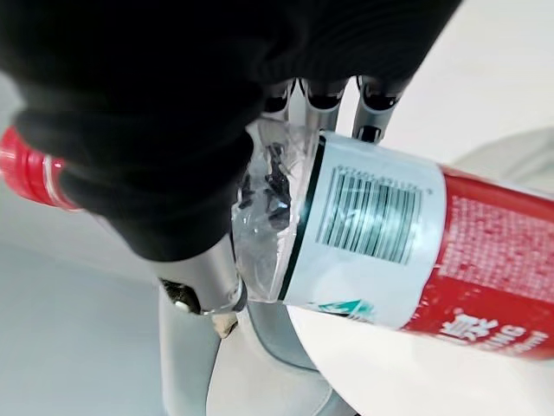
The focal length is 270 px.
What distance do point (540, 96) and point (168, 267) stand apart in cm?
22.4

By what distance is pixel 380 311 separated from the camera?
0.10 meters

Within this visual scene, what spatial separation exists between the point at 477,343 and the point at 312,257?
8.1cm

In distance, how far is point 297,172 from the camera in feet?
0.32

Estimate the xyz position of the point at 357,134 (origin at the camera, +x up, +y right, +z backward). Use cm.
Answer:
(4.3, 4.7, -13.9)

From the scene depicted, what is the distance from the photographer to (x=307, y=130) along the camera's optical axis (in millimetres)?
102

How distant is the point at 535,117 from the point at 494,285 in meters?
0.13

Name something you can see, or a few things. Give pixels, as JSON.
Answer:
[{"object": "bottle", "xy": [389, 225]}]

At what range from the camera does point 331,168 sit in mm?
95

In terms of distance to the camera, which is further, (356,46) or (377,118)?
(377,118)

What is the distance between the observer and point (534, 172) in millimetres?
153

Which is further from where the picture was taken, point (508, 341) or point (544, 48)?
point (544, 48)

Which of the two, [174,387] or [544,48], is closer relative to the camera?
[544,48]

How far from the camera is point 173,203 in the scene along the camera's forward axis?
0.06 metres

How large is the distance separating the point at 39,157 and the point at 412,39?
0.11m

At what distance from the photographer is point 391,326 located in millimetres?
112

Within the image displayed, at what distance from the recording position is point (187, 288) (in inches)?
3.17

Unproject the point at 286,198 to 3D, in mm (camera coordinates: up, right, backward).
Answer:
(8, 8, -96)
